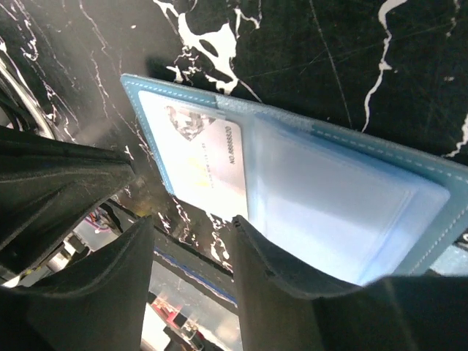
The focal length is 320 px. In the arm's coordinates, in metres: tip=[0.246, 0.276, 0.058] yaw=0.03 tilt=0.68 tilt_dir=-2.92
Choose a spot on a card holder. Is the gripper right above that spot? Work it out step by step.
Card holder: pixel (363, 204)
Spot straight below the gripper: (234, 169)
Offset right in the image ~ 0.057 m
Offset up in the image ~ 0.028 m, ignoring height (the point only appears below the landing spot because of the viewpoint)
Image right, in the arm's axes = (cos(yaw), sin(yaw)) = (cos(0.03), sin(0.03)) = (1.000, 0.030)
Image up, in the arm's axes = (-sin(yaw), cos(yaw)) = (-0.030, 1.000)
Move = offset right * image right + offset up * image up = 0.057 * (1.000, 0.030) + 0.028 * (-0.030, 1.000) = (0.056, 0.030) m
New position = tip + move = (0.246, 0.276) + (0.056, 0.030) = (0.302, 0.306) m
Length of the move = sqrt(0.056**2 + 0.030**2) = 0.064 m
Lined up (within 0.02 m)? 0.064 >= 0.02, so no
